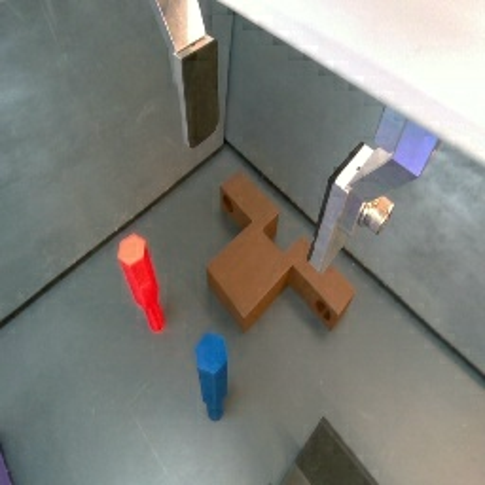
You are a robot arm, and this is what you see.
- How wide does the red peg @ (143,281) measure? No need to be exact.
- around 23 mm
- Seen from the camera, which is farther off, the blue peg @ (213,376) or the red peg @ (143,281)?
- the red peg
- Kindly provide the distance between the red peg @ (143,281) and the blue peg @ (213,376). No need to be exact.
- around 94 mm
